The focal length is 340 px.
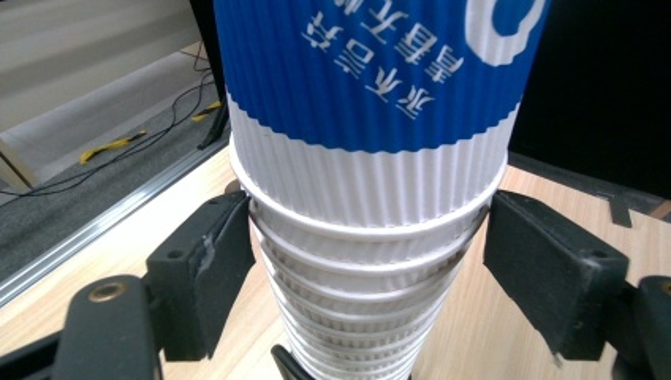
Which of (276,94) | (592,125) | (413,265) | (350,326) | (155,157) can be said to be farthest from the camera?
(155,157)

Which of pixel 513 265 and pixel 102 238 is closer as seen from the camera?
pixel 513 265

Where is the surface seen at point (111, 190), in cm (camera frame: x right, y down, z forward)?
(-88.1, 0.2, 133.9)

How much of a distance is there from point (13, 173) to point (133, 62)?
2.107 feet

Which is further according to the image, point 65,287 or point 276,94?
point 65,287

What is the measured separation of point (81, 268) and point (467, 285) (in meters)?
0.417

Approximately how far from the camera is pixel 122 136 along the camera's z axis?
1.589m

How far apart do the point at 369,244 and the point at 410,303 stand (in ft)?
0.098

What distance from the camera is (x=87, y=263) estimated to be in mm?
374

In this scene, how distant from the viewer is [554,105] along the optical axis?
2.261 ft

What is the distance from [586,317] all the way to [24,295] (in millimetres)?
469

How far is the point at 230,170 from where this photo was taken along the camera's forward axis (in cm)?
48.4

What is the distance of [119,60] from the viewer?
146.7 cm

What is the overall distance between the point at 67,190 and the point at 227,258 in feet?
5.289

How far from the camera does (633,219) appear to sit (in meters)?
0.437

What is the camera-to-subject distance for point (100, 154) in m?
1.491

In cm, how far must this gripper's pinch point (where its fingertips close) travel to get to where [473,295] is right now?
29.6

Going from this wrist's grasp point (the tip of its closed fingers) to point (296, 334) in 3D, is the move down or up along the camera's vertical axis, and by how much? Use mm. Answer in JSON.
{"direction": "down", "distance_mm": 50}

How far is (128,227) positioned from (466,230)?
0.432 m

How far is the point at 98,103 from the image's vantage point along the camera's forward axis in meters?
1.713

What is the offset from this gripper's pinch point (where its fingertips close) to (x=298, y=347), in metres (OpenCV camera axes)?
(-0.027, 0.064, 0.042)

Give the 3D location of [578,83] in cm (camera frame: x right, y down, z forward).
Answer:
(45.9, -20.3, 64.4)

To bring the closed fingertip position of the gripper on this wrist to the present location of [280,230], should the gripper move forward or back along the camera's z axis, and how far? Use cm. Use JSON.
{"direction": "back", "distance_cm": 3.3}

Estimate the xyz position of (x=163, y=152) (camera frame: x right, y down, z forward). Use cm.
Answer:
(-76.4, -16.7, 151.7)

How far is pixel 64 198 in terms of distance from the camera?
4.249 ft

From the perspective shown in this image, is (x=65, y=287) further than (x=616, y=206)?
No

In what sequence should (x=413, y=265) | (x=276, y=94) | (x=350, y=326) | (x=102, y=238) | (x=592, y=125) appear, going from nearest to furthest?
(x=276, y=94) < (x=413, y=265) < (x=350, y=326) < (x=102, y=238) < (x=592, y=125)
